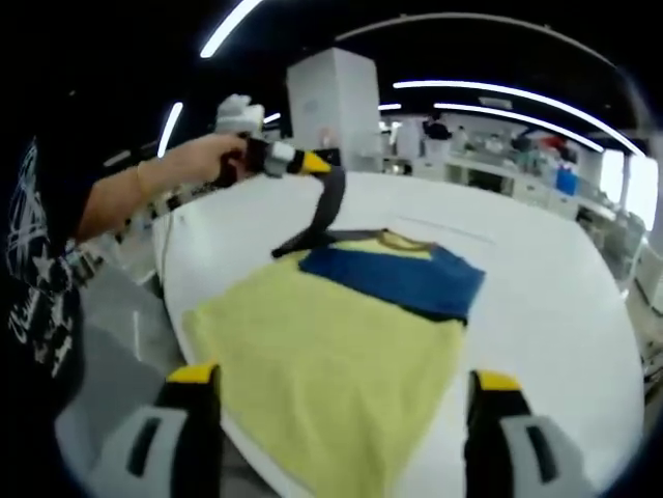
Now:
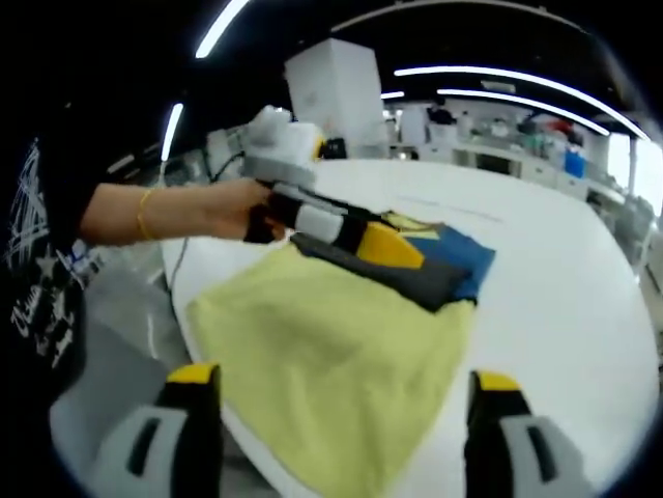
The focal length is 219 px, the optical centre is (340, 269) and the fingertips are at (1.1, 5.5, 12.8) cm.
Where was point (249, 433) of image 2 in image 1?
[248, 439]
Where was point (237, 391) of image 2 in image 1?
[235, 400]
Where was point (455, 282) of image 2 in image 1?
[445, 302]
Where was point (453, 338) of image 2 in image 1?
[444, 355]
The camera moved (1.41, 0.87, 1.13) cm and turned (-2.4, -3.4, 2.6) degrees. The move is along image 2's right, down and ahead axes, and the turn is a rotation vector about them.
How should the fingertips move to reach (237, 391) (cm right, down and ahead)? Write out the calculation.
Match in image 1: (235, 400)
Lens distortion: noticeable, but triangulation still works here
Corrected for the turn = (235, 400) rotated by (2.4, 3.4, -2.6) degrees = (258, 389)
Parallax in x = 258 - 237 = 21 px
Pixels from centre = 258 - 340 = -82 px
Depth = (focal length * move right - pixels from centre * move ahead) / parallax = (219 * 1.41 - (-82) * 1.13) / 21 = (308.79 - (-92.66)) / 21 = 401.45 / 21 = 19.1 cm
Right of the camera: about -11.1 cm
Down from the camera: about 13.2 cm
From the fingertips = (right, down, depth) - fingertips = (-11.1, 13.2, 19.1) - (1.1, 5.5, 12.8) = (-12.2, 7.7, 6.3) cm
Between the fingers? no
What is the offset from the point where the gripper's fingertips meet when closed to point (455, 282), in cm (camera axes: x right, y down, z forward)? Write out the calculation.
Match in image 1: (445, 302)
Lens distortion: small
Corrected for the turn = (445, 302) rotated by (2.4, 3.4, -2.6) degrees = (462, 288)
Parallax in x = 462 - 455 = 7 px, too small to triangulate
Estimated depth: about 25.2 cm
Right of the camera: about 14.7 cm
Down from the camera: about 1.6 cm
From the fingertips = (right, down, depth) - fingertips = (14.7, 1.6, 25.2) - (1.1, 5.5, 12.8) = (13.6, -3.9, 12.4) cm
Between the fingers? no
